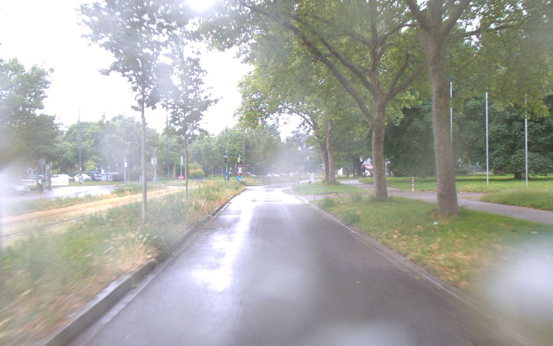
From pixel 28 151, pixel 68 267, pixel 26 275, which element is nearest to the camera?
pixel 26 275

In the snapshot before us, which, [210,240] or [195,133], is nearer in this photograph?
[210,240]

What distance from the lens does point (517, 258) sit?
8.87m

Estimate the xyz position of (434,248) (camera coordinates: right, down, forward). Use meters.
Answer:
(3.08, 1.40, 10.77)

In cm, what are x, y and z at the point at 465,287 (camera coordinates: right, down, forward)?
(251, 145, 737)

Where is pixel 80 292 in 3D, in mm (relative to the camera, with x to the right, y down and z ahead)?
(-2209, 1280, 6252)

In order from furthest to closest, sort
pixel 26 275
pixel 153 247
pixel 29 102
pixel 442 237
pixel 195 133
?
1. pixel 29 102
2. pixel 195 133
3. pixel 442 237
4. pixel 153 247
5. pixel 26 275

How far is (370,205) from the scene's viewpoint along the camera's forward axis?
21874 millimetres

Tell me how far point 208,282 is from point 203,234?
234 inches

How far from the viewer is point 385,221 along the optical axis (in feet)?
52.1

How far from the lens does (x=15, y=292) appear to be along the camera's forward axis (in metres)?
5.85

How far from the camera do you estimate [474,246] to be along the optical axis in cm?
1022

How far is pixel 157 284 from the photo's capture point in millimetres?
7680

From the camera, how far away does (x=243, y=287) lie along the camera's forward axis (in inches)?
291

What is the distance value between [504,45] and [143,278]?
62.4 ft

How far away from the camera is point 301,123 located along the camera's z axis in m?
52.6

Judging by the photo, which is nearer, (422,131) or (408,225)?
(408,225)

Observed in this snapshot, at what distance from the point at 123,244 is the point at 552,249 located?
7.36 meters

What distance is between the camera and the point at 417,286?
7.65m

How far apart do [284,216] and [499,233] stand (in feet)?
29.8

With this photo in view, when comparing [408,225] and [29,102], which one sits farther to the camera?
[29,102]

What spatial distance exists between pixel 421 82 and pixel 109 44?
59.0ft

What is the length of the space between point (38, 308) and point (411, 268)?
587 cm
